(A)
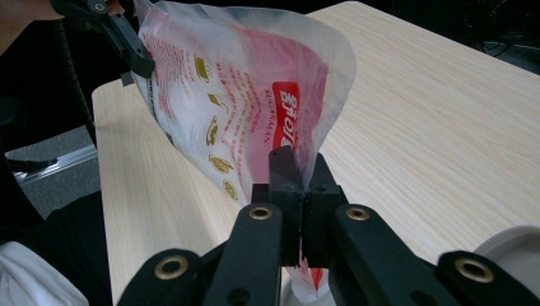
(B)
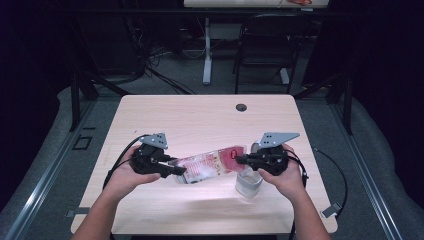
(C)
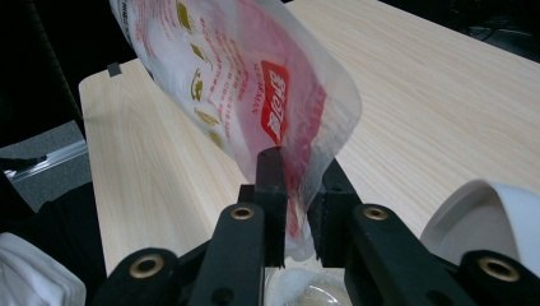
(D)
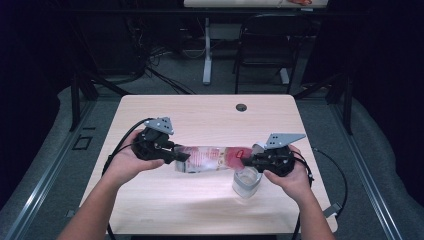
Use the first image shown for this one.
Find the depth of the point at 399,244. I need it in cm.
Roughly 6.2 centimeters.
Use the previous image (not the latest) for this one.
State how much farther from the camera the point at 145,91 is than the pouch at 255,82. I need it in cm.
Roughly 33.4 centimeters.
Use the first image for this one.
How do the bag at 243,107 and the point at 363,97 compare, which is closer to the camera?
The bag at 243,107.
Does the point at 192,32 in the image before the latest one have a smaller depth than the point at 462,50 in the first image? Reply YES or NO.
YES.
